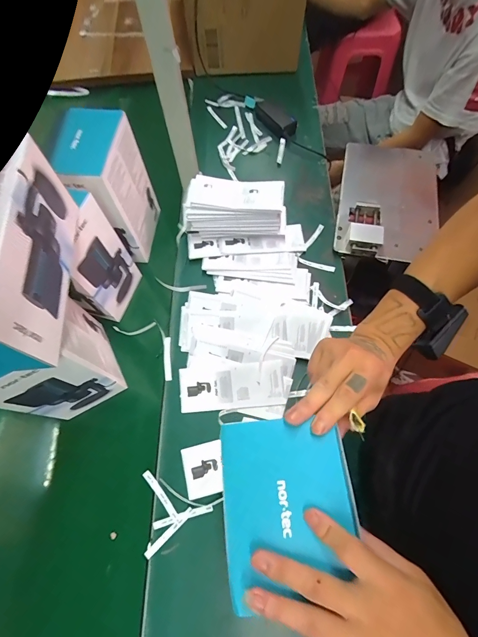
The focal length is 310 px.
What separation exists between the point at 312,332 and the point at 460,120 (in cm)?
76.5

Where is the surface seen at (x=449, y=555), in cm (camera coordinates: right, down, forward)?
(17.1, 19.3, 25.4)

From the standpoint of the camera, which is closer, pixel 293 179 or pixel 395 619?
pixel 395 619

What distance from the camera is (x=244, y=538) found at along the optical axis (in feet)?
0.88

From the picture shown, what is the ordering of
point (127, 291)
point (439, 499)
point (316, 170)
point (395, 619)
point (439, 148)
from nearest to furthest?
point (395, 619) → point (439, 499) → point (127, 291) → point (316, 170) → point (439, 148)

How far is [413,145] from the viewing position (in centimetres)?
100.9

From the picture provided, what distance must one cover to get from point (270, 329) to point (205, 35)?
0.79 metres

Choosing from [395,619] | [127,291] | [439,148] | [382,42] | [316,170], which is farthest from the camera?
[382,42]

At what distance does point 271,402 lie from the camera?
1.752 ft

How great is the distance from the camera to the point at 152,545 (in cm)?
47.0

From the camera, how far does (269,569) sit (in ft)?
0.81

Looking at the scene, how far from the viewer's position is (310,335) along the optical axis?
0.56 m

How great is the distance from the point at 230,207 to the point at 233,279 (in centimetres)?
14.2

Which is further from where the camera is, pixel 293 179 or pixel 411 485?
pixel 293 179

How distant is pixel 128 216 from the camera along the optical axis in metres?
0.56

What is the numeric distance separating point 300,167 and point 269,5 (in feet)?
1.28

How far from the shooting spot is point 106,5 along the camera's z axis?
0.93m

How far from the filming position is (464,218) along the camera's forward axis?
33.2 cm

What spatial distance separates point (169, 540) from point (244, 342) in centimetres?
32.4

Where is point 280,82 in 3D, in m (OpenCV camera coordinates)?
(0.112, -0.632, 0.833)

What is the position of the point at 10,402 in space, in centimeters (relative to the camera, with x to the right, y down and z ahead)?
(-29.3, 10.8, 40.0)

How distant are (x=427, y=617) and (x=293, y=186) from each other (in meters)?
0.73

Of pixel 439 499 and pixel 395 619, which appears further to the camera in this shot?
pixel 439 499
